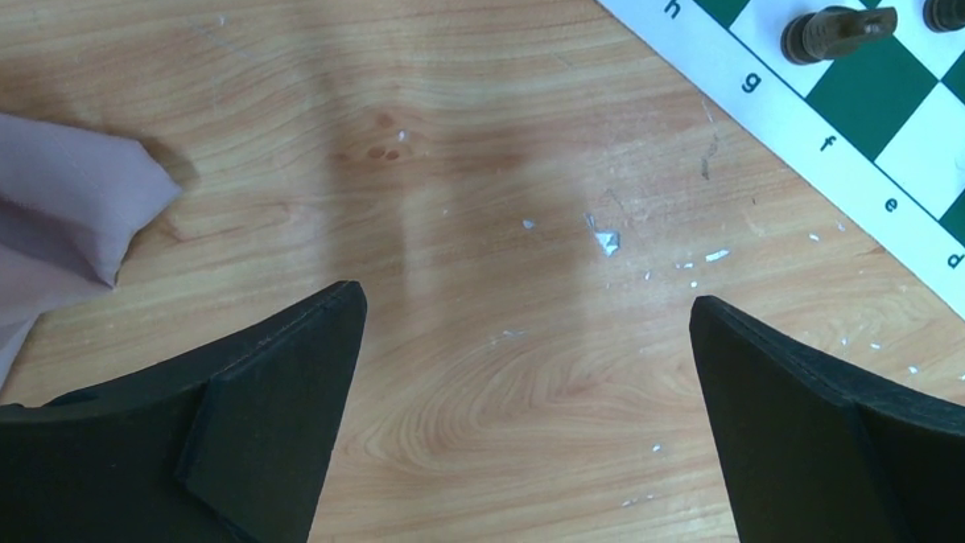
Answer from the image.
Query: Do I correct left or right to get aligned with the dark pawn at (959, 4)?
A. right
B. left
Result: A
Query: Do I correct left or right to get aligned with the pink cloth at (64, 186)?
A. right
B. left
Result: B
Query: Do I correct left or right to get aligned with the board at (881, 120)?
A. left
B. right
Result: B
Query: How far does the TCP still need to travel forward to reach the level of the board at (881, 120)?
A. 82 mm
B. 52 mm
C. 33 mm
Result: A
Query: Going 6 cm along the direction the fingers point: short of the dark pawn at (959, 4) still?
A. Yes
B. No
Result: A
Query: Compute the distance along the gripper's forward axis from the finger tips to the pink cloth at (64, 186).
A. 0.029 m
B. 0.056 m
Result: A
